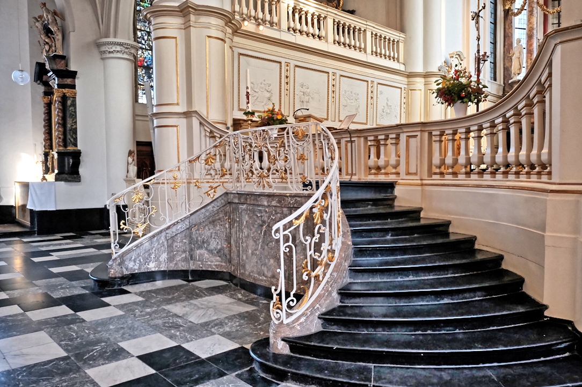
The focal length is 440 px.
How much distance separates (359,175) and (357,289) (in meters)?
2.54

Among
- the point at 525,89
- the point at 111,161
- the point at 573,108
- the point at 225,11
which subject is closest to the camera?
the point at 573,108

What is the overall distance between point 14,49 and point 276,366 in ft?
41.5

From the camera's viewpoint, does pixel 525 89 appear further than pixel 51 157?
No

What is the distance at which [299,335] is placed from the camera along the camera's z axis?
310 centimetres

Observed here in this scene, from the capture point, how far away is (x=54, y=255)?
23.9 ft

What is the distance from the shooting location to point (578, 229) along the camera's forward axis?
3064 mm

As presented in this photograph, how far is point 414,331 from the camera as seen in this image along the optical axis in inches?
121

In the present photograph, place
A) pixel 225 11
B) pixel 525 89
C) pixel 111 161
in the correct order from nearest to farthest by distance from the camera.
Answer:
pixel 525 89, pixel 225 11, pixel 111 161

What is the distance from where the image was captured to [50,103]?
36.7ft

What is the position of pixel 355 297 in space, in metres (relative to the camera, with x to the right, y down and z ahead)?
(0.51, 0.82, 3.45)

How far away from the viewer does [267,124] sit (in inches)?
253

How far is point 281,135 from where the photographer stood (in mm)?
5934

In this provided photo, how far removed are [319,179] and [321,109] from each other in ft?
18.6

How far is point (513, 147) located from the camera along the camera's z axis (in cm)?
384

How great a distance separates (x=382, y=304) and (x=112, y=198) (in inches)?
143

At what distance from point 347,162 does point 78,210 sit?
7.19 metres

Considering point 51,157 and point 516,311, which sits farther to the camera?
point 51,157

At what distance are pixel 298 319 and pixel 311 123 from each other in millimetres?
1944

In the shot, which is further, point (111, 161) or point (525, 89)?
point (111, 161)

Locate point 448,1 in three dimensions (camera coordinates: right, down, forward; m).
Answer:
(4.19, -5.12, 11.68)

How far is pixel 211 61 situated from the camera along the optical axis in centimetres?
707

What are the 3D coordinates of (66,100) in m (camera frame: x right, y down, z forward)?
(-5.20, -2.15, 10.12)
